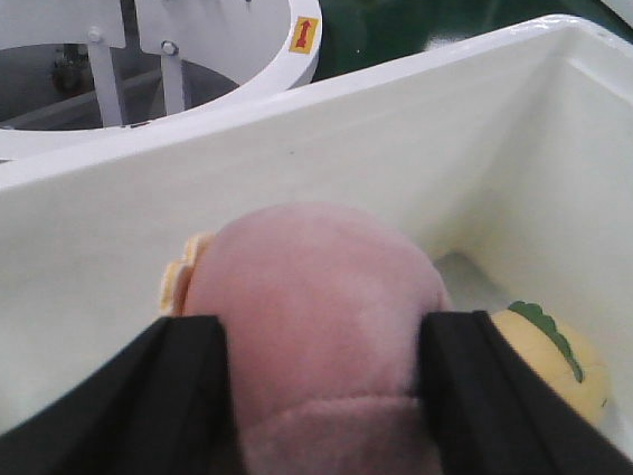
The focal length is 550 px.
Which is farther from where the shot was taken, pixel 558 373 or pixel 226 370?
pixel 558 373

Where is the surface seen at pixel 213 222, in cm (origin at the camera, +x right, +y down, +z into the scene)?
(-4.8, -0.7, 25.5)

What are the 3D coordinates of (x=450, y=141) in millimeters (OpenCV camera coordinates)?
(80, -58, 329)

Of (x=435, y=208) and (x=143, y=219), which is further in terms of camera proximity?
(x=435, y=208)

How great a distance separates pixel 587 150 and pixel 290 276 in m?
0.282

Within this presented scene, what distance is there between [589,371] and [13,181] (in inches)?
13.05

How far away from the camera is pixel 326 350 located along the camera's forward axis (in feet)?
0.323

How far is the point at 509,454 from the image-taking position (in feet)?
0.234

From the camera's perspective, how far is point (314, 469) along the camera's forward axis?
96 millimetres

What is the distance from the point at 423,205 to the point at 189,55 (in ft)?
2.374

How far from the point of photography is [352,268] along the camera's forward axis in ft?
0.358

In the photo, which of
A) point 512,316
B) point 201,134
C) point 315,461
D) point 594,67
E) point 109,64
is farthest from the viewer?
point 109,64

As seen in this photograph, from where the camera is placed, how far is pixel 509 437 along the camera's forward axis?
7.4 cm

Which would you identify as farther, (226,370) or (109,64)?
(109,64)

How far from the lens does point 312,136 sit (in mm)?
256

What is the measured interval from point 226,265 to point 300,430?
3.7cm

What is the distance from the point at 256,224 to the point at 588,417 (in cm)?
30.1

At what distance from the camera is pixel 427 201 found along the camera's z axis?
368mm

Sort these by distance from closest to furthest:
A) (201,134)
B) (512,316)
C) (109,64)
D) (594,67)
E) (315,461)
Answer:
(315,461) → (201,134) → (594,67) → (512,316) → (109,64)

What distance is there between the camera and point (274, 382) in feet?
0.324

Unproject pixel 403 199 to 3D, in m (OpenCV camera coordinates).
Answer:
(0.055, -0.024, 0.349)

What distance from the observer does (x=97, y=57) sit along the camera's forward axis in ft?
3.259
